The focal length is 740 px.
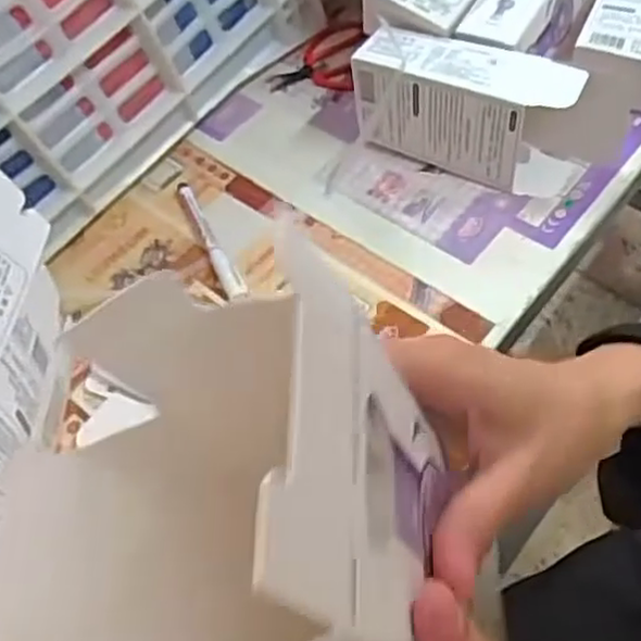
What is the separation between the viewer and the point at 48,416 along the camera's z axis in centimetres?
55.1

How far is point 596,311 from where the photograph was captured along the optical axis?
1.263m

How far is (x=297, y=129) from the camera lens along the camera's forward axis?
689 millimetres

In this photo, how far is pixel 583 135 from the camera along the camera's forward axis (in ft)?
1.881

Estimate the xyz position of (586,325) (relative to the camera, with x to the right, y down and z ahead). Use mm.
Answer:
(485, 8, 1262)

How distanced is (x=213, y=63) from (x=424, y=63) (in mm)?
211

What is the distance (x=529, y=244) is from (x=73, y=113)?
366 mm

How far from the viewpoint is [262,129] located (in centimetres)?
69.9

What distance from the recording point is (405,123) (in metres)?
0.598

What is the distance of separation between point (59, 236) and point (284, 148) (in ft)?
0.641

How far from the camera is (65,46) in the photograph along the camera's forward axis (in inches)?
22.90

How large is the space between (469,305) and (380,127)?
0.605 feet

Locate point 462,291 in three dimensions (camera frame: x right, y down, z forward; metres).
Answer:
(0.109, -0.022, 0.536)

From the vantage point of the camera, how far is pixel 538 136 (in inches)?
22.24

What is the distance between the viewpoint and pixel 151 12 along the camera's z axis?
610 millimetres

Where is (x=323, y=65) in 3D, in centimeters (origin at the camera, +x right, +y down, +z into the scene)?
(1.0, -24.7, 71.7)

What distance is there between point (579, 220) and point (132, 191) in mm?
388
